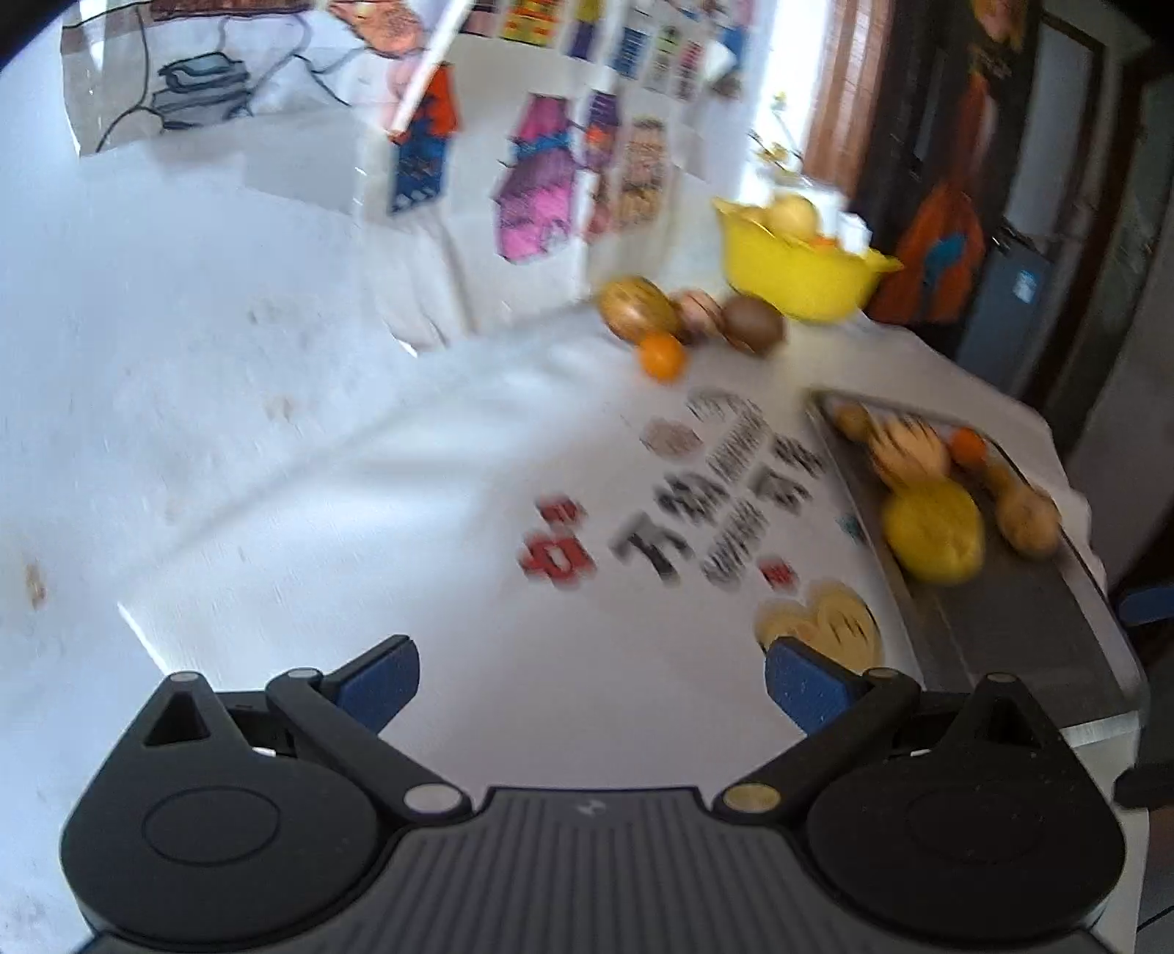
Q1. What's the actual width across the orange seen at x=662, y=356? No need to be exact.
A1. 4 centimetres.

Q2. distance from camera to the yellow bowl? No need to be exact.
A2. 49 centimetres.

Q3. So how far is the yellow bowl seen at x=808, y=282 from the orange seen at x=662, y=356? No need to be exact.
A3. 24 centimetres.

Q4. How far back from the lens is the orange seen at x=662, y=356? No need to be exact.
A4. 37 centimetres.

